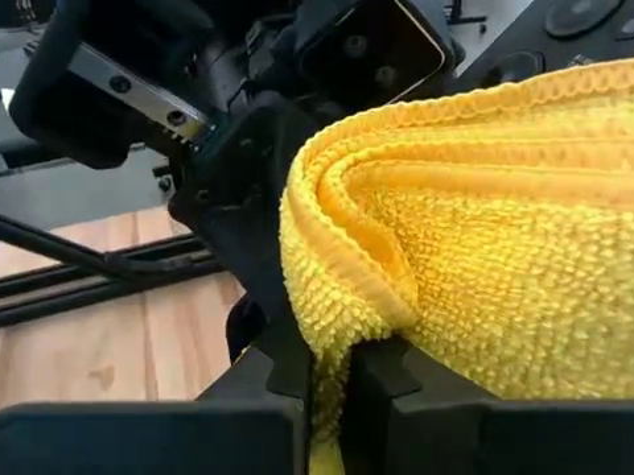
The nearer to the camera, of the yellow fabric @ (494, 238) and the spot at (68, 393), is the yellow fabric @ (494, 238).
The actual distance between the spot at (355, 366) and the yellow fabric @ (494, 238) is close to 4.0 centimetres.
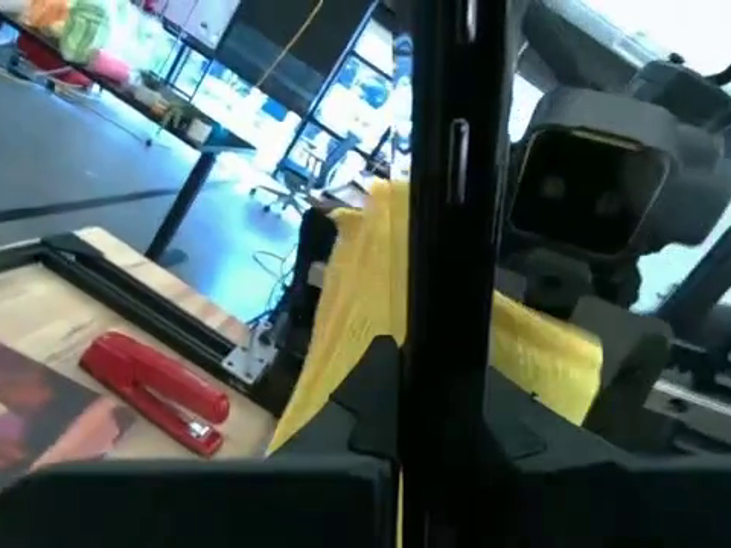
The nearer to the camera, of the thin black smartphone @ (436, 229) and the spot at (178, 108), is the thin black smartphone @ (436, 229).
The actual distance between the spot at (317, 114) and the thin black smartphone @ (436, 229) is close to 395.5 centimetres.
